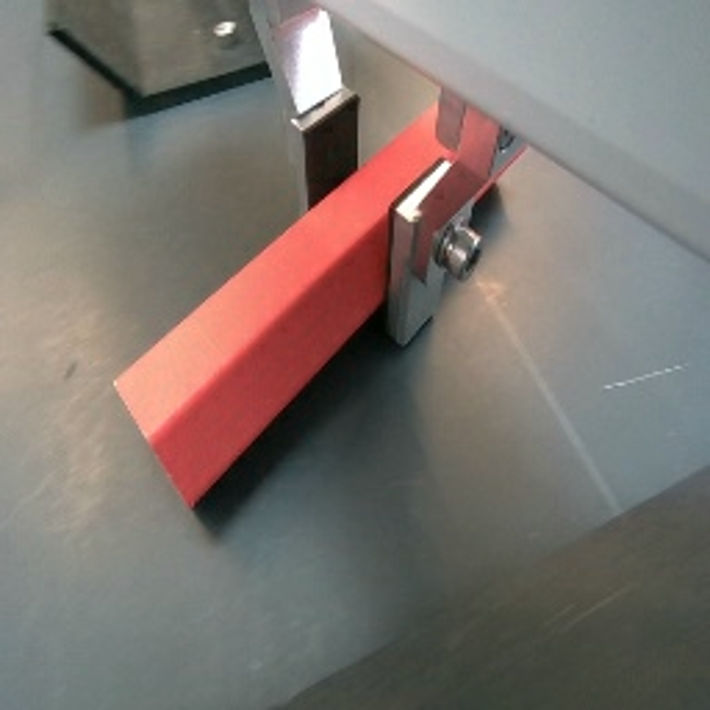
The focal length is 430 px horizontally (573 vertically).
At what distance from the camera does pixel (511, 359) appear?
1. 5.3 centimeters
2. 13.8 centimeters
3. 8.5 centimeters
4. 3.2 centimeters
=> 2
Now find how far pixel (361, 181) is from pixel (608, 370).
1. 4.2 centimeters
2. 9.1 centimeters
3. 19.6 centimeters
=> 2
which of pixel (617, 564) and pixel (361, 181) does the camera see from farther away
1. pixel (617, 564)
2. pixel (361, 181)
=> 2
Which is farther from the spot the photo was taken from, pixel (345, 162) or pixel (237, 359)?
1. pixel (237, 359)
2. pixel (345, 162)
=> 2
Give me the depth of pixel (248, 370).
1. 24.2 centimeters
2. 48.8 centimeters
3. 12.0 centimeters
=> 3
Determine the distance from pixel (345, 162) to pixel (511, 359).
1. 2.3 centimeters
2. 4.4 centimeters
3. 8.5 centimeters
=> 3
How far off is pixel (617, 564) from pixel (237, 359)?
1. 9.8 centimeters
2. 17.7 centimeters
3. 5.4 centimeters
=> 1
